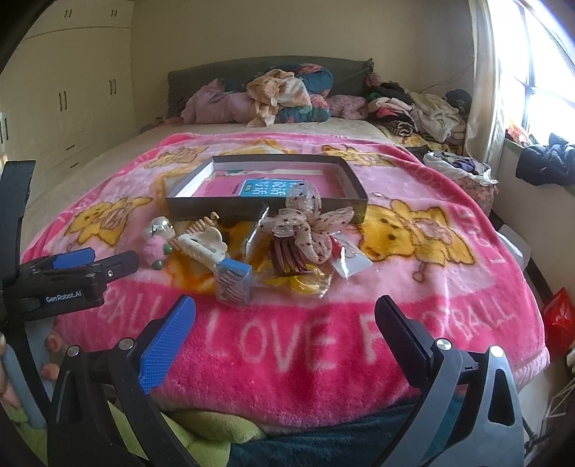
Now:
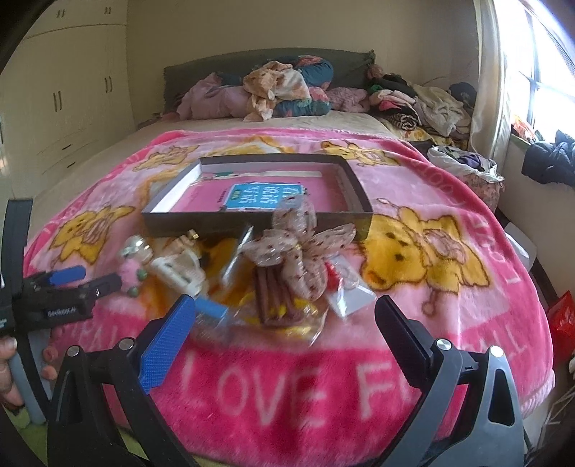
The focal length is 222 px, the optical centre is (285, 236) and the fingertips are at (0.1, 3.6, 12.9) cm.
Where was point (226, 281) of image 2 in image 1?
[247, 249]
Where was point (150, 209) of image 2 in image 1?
[173, 195]
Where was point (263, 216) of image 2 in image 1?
[277, 199]
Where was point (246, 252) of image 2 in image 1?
[265, 225]
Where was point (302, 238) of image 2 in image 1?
[309, 217]
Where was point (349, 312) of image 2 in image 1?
[350, 274]
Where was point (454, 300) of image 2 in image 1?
[440, 270]
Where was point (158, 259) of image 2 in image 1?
[184, 235]
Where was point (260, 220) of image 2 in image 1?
[274, 201]
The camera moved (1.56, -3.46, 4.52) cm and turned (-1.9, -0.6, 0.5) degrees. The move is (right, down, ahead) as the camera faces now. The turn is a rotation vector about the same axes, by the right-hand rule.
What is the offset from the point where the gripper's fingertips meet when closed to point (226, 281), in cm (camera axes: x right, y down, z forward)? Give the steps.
Match in image 1: (247, 249)
Lens distortion: small
With the camera's turn undone = (247, 249) rotated by (1.9, 0.6, -0.5) degrees = (250, 242)
Shift in y = 242 - 281 = -39 px
Pixels from centre = 242 - 236 = 6 px
Depth = (focal length * move down - pixels from centre * move ahead) / shift = (222 * (-3.46) - 6 * 4.52) / (-39) = (-768.12 - 27.12) / (-39) = -795.24 / (-39) = 20.4 cm
Right of the camera ≈ -5.7 cm
Down from the camera ≈ 4.4 cm
Offset = (right, down, depth) - fingertips = (-5.7, 4.4, 20.4) - (0.1, 3.6, 12.9) = (-5.8, 0.8, 7.5) cm
Would closing now pinch that exact spot? no
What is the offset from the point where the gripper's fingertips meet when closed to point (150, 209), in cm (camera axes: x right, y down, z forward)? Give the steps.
Match in image 1: (173, 195)
Lens distortion: too large to triangulate
Depth ≈ 27.3 cm
Right of the camera ≈ -19.4 cm
Down from the camera ≈ -3.7 cm
Offset = (right, down, depth) - fingertips = (-19.4, -3.7, 27.3) - (0.1, 3.6, 12.9) = (-19.5, -7.3, 14.4) cm
Would closing now pinch that exact spot? no
